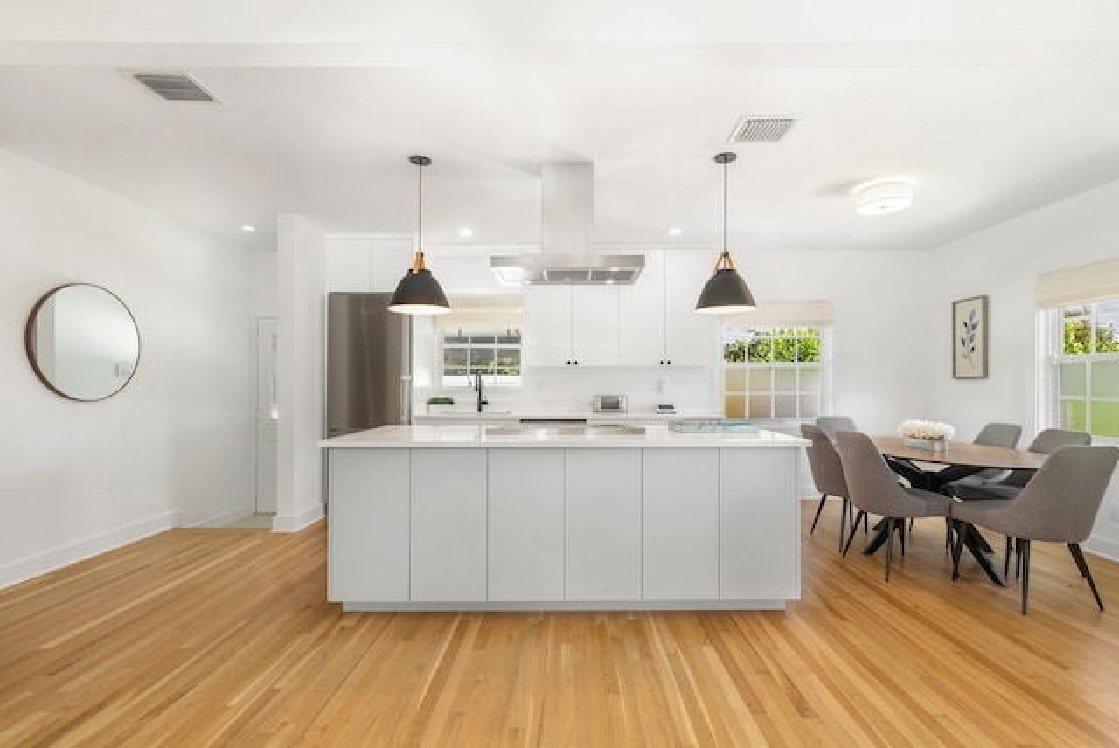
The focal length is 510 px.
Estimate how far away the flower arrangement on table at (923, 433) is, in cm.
339.3
